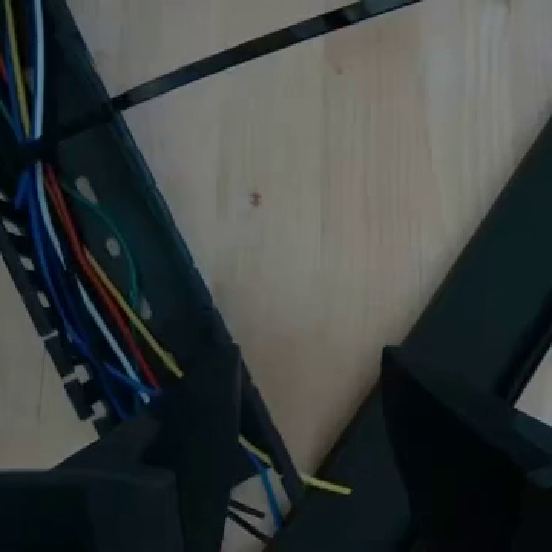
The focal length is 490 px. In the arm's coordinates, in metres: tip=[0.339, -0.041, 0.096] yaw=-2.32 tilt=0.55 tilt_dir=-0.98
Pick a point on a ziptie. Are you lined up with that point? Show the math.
Ziptie: at (247, 55)
Going straight down, the gripper lands at: (259, 362)
Gap right in the image ≈ -0.007 m
Gap up in the image ≈ 0.130 m
Image right, in the arm's axes = (cos(yaw), sin(yaw)) = (cos(-2.32), sin(-2.32)) = (-0.681, -0.732)
Image up, in the arm's axes = (-sin(yaw), cos(yaw)) = (0.732, -0.681)
Move = gap right × image right + gap up × image up = -0.007 × (-0.681, -0.732) + 0.130 × (0.732, -0.681) = (0.100, -0.083) m
Target = tip + move = (0.339, -0.041) + (0.100, -0.083) = (0.439, -0.124) m
Length of the move = √(0.100² + (-0.083)²) = 0.130 m
Lined up (within 0.02 m)? 0.130 ≥ 0.02, so no
